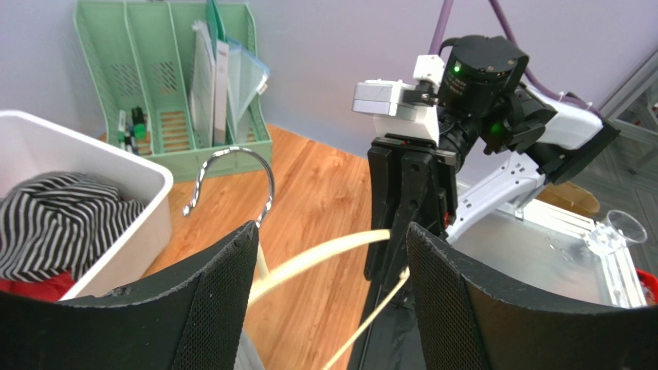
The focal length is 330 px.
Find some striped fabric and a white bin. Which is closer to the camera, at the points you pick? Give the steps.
Striped fabric: pixel (67, 215), depth ~ 45.7 cm
White bin: pixel (42, 148), depth ~ 60.7 cm
Compare the depths: 45.7 < 60.7
Closer to the camera: striped fabric
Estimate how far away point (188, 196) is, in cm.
72.6
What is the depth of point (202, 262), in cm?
9.5
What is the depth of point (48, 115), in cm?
66.5
